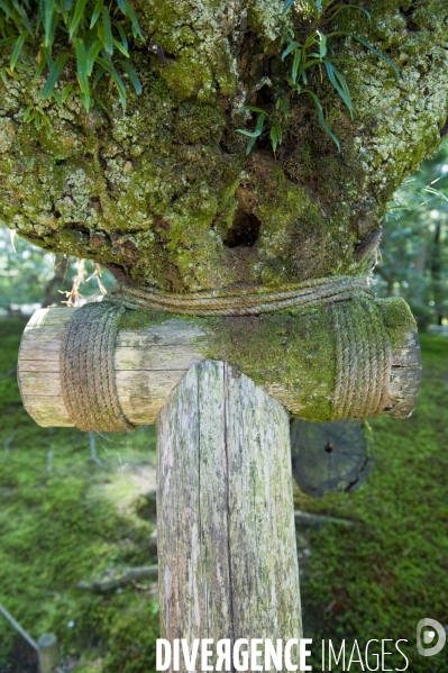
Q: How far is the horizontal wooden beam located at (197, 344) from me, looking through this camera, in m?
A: 0.693m
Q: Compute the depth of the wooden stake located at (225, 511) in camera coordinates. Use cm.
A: 63.8cm
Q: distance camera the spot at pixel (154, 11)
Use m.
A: 0.623m
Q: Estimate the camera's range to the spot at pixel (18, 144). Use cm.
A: 65.3cm
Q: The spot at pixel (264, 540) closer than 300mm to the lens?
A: no
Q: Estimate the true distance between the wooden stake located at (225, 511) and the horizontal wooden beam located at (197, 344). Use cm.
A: 20.3cm
